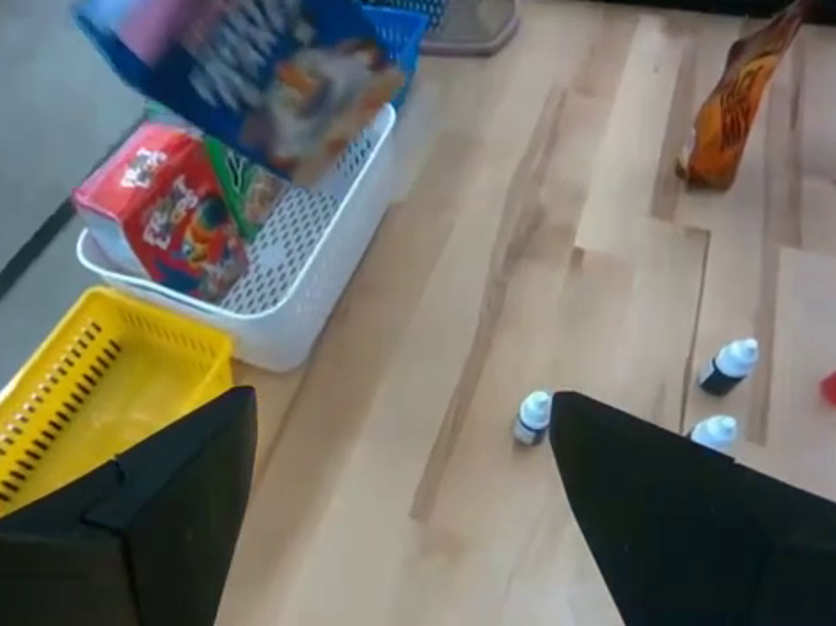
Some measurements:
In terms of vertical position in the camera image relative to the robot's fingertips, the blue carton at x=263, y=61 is further up.
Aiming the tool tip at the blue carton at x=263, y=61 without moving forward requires 44 millimeters left and 71 millimeters up.
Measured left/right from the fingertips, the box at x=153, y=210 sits 123 millimeters left.
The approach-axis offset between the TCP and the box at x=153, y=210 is 225 millimeters.
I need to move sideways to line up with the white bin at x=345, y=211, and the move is 16 millimeters left.
